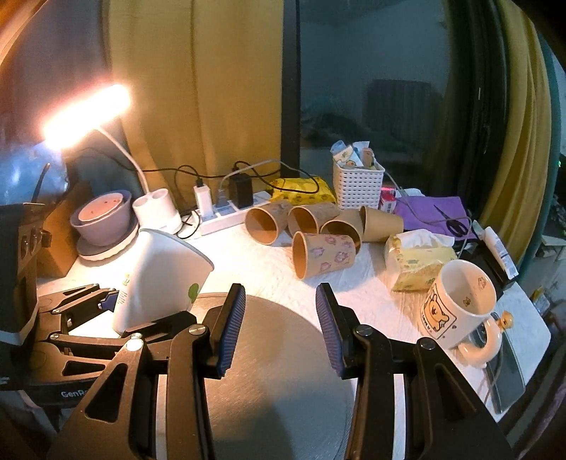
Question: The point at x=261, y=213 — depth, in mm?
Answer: 410 millimeters

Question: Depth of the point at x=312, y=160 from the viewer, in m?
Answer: 0.570 meters

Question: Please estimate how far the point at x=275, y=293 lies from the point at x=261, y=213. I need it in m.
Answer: 0.162 meters

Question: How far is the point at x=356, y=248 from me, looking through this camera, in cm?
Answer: 33.4 centimeters

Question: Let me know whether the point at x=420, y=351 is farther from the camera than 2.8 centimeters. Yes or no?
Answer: yes

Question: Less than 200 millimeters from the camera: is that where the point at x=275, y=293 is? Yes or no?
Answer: no

